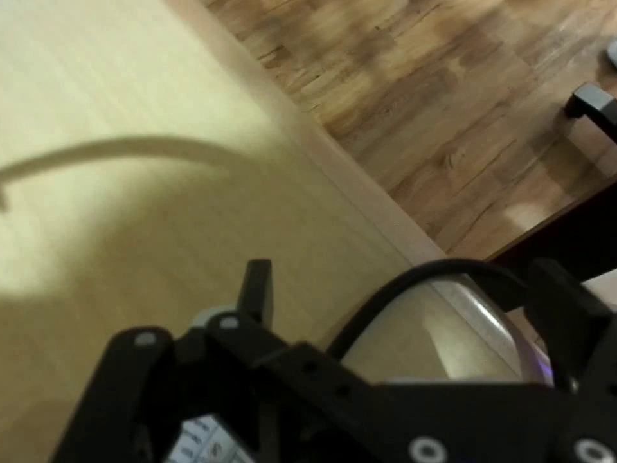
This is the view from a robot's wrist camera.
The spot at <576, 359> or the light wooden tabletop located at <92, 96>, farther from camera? The light wooden tabletop located at <92, 96>
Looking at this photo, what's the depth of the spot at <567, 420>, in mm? Approximately 76 mm
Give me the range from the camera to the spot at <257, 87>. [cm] Approximately 25.5 cm
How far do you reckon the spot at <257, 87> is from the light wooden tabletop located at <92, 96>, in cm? Approximately 8.3 cm
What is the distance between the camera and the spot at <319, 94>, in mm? Approximately 1214 mm
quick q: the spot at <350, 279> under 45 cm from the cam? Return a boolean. True
